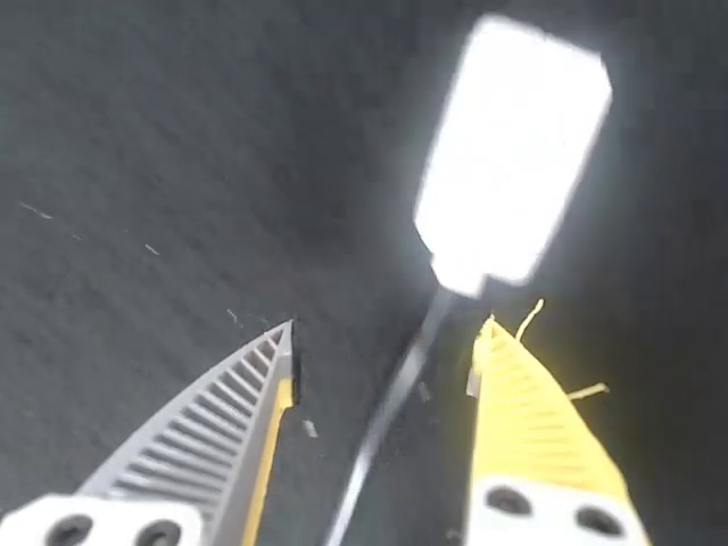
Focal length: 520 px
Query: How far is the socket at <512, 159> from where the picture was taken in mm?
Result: 137 mm.
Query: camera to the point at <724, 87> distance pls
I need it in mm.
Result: 130 mm.
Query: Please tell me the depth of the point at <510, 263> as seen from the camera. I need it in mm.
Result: 142 mm.
